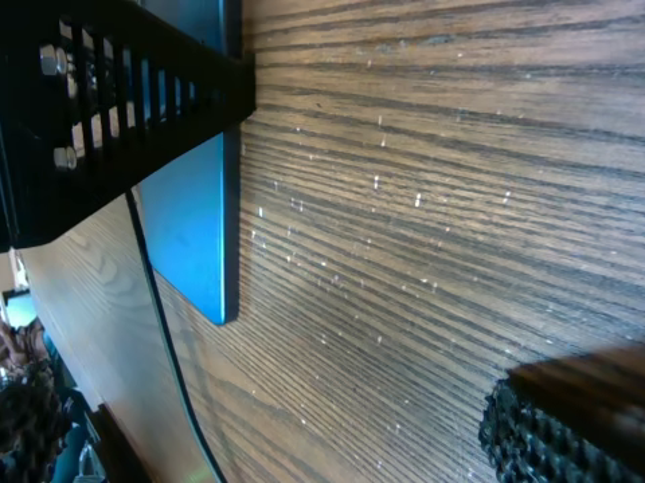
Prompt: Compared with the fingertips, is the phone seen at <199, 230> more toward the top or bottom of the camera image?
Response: top

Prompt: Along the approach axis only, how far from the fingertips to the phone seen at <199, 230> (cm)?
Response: 9.4 centimetres

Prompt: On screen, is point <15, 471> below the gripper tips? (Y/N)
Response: Y

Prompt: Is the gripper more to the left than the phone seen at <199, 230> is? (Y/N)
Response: N

